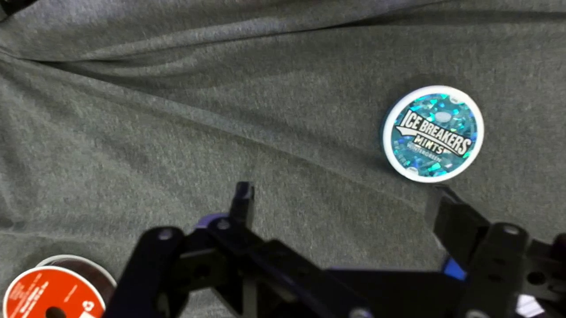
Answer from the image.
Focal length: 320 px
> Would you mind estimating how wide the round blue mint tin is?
About 8.3cm, judging by the image.
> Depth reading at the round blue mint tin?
It's about 26.9cm away.
